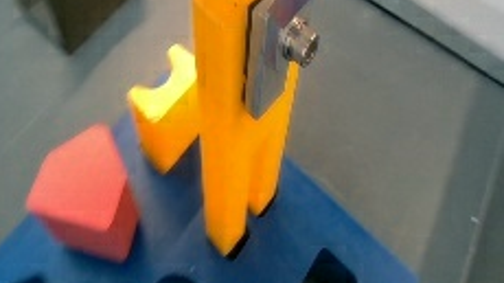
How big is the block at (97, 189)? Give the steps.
True span ≈ 5.8 cm
Opposite edges: (39, 170), (135, 202)
Span in the image = √((135 - 39)² + (202 - 170)²) = 101 px
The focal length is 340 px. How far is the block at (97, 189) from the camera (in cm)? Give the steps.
Depth = focal length × true span / span in the image = 340 × 5.8 / 101 = 19.5 cm
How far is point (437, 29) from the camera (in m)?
0.386
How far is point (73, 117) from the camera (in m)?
0.346
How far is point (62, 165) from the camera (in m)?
0.206
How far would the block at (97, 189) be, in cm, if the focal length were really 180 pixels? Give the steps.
Depth = focal length × true span / span in the image = 180 × 5.8 / 101 = 10.3 cm
